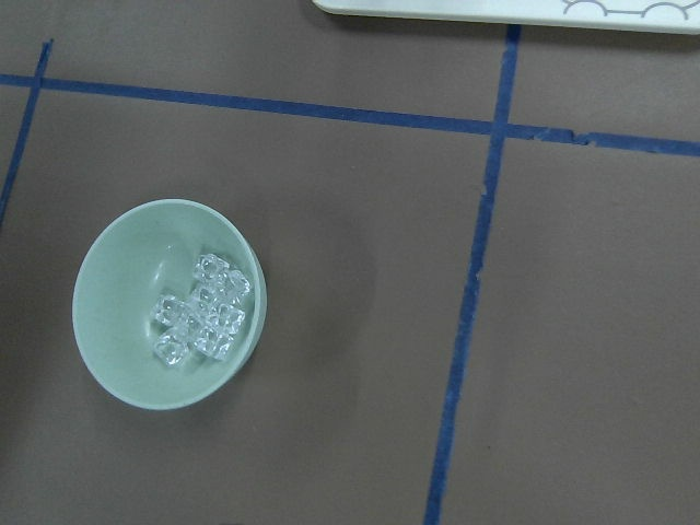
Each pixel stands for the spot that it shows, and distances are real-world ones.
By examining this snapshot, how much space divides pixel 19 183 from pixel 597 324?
1.552 feet

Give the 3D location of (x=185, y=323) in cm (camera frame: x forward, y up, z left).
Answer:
(37.4, -4.6, 12.3)

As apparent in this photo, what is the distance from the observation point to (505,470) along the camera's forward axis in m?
0.321

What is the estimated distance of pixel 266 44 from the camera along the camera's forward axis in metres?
0.403

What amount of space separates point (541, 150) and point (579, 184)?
3.4 cm

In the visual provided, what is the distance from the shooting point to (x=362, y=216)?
1.200ft

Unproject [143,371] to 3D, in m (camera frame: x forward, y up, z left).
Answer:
(0.361, -0.079, 0.148)

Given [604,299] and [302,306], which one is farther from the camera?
[302,306]

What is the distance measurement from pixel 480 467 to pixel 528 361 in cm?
7.5

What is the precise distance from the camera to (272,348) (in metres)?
0.366

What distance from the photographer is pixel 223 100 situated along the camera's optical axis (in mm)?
405

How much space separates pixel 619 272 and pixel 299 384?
0.226 m

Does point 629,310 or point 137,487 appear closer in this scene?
point 629,310

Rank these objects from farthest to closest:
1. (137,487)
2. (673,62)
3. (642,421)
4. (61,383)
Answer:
(61,383) > (137,487) > (673,62) > (642,421)

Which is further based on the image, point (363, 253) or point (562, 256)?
point (363, 253)

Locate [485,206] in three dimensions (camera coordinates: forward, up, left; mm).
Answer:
(348, 38, -92)

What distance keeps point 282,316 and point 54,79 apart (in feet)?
0.995

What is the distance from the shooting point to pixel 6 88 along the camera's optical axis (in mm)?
456

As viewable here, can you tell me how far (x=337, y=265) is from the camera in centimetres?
36.5

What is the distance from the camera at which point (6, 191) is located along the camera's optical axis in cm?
44.0

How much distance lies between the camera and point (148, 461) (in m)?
0.375

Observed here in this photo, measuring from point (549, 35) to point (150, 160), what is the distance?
0.317 meters

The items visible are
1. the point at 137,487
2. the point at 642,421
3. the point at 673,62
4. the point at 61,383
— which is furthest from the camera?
the point at 61,383
